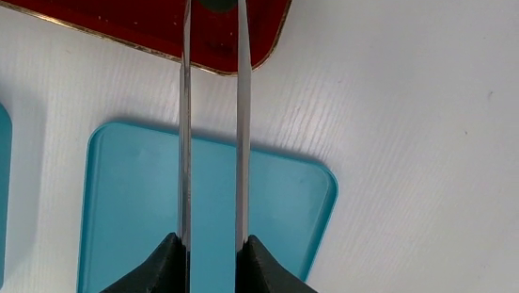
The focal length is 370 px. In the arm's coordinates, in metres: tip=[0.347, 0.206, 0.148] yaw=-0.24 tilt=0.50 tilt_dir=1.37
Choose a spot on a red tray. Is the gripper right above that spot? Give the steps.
Red tray: pixel (135, 8)
Spot straight below the gripper: (219, 156)
Error right in the image ≈ -0.054 m
Error up in the image ≈ 0.097 m
Image right, in the arm's axes = (cos(yaw), sin(yaw)) = (cos(-0.24), sin(-0.24)) = (0.971, -0.238)
Image up, in the arm's axes = (-sin(yaw), cos(yaw)) = (0.238, 0.971)
Move = error right · image right + error up · image up = -0.054 · (0.971, -0.238) + 0.097 · (0.238, 0.971) = (-0.029, 0.107) m
Target = tip + move = (0.347, 0.206) + (-0.029, 0.107) = (0.318, 0.313) m
Length of the move = √((-0.029)² + 0.107²) = 0.111 m
Lined up (within 0.02 m)? 0.111 ≥ 0.02, so no
